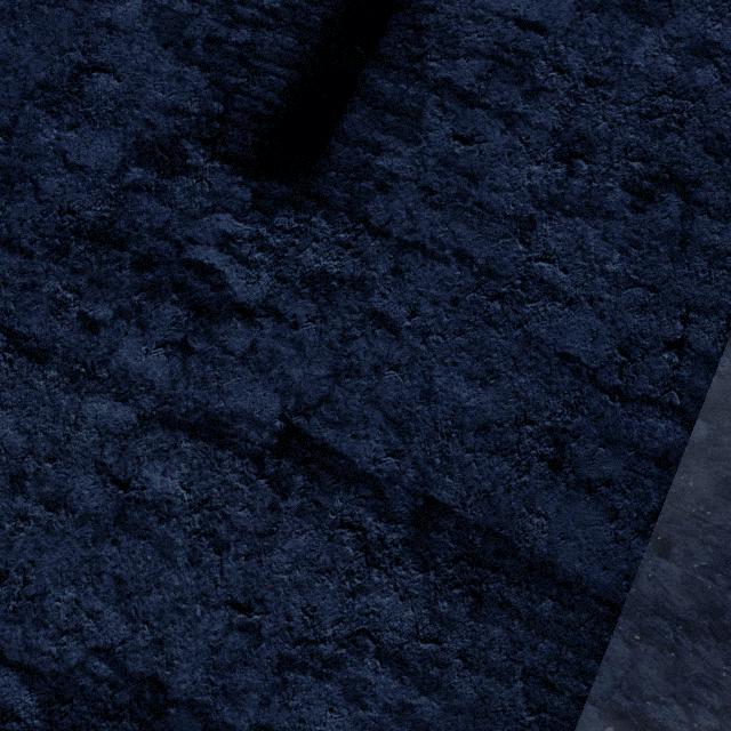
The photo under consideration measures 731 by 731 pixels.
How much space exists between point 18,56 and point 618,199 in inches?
90.6

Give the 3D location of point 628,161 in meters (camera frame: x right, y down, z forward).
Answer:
(0.93, -0.72, 1.29)

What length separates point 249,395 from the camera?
1.26 metres

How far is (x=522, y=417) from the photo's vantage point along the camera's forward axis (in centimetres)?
123

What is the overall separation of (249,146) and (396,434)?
117cm

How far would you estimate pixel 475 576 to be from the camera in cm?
118

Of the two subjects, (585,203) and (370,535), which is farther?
(585,203)

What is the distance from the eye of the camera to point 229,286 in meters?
1.30

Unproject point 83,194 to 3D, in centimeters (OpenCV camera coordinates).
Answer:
(-103, -63, 134)

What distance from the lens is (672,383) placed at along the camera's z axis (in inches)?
48.1

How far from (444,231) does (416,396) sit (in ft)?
1.94

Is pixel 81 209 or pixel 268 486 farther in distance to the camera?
pixel 81 209

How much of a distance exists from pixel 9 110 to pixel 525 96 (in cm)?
193

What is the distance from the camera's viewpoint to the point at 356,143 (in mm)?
1331

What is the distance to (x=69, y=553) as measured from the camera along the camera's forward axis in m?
1.23

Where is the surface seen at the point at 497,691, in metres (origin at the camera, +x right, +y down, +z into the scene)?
(0.42, 1.03, 1.15)

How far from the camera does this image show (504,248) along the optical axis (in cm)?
128

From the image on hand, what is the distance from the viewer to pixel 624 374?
1.23m

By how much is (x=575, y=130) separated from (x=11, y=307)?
6.95ft

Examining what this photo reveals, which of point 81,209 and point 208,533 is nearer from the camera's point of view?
point 208,533

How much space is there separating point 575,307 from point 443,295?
1.48ft
